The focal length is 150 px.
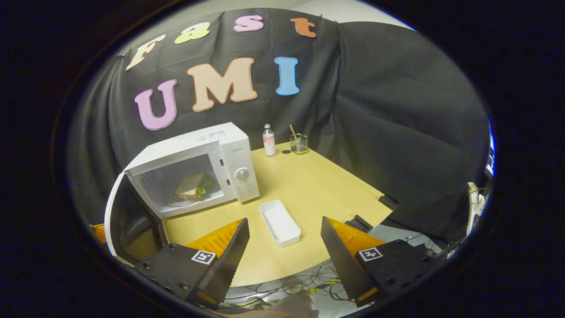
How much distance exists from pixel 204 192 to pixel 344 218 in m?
0.463

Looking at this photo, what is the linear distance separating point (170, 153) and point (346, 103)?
1028 mm

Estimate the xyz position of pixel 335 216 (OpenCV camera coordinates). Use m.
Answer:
(0.165, 0.191, 0.389)

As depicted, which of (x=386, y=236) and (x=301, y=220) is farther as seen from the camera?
(x=386, y=236)

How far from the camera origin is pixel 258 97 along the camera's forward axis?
70.0 centimetres

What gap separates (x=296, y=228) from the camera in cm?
33.0

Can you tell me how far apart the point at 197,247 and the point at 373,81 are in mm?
1041

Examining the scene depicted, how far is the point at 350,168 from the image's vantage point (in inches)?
41.14

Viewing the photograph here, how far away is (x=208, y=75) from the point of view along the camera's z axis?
0.514 m

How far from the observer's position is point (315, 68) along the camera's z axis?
0.701 metres

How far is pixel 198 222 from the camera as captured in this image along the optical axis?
37.1cm

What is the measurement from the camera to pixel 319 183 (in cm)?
54.8

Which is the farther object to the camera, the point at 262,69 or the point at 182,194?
the point at 262,69

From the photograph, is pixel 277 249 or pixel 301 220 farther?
pixel 301 220

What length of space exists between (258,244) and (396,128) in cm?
94.2

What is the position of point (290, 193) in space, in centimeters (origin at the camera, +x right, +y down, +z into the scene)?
(2.7, 12.8, 50.8)

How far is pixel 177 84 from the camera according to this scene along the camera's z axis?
46.1cm
